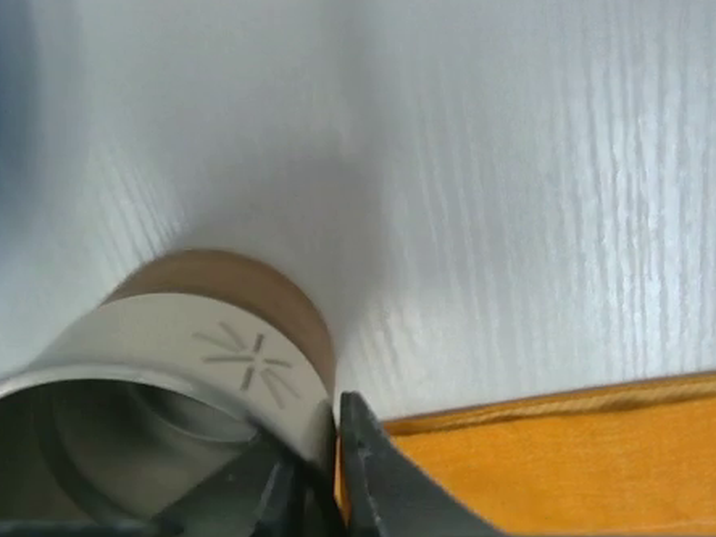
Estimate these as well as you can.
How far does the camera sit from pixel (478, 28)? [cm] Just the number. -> 14.9
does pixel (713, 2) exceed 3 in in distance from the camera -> yep
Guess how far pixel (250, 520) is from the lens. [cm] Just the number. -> 7.5
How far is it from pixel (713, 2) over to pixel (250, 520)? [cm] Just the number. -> 14.2
